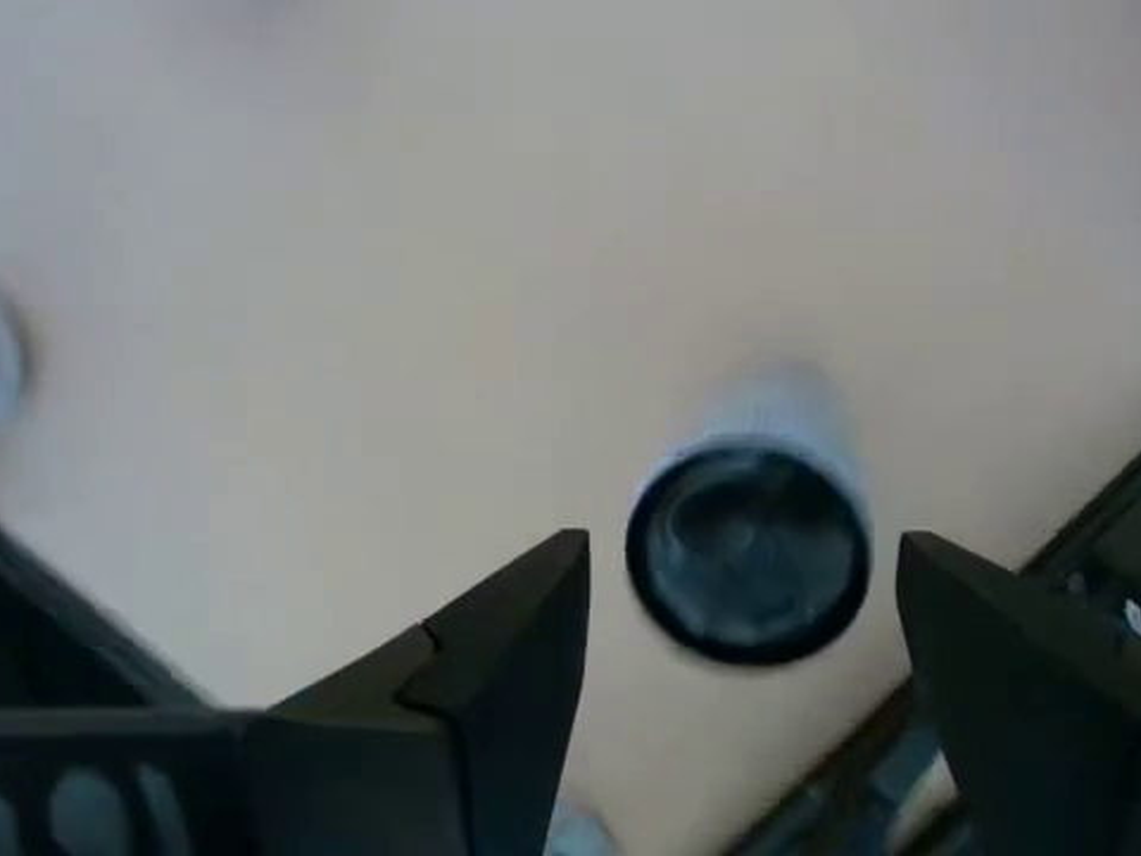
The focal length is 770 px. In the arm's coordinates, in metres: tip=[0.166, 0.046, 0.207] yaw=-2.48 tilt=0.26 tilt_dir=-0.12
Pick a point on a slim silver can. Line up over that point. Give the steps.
Slim silver can: pixel (752, 545)
Spot straight below the gripper: (774, 481)
Gap right in the picture ≈ -0.005 m
Gap up in the picture ≈ -0.014 m
Picture right, in the arm's axes = (cos(yaw), sin(yaw)) = (cos(-2.48), sin(-2.48)) = (-0.789, -0.614)
Picture up, in the arm's axes = (-sin(yaw), cos(yaw)) = (0.614, -0.789)
Move = gap right × picture right + gap up × picture up = -0.005 × (-0.789, -0.614) + (-0.014) × (0.614, -0.789) = (-0.005, 0.014) m
New position = tip + move = (0.166, 0.046) + (-0.005, 0.014) = (0.161, 0.060) m
Length of the move = √((-0.005)² + 0.014²) = 0.015 m
Lined up already (within 0.02 m)? 0.015 < 0.02, so yes
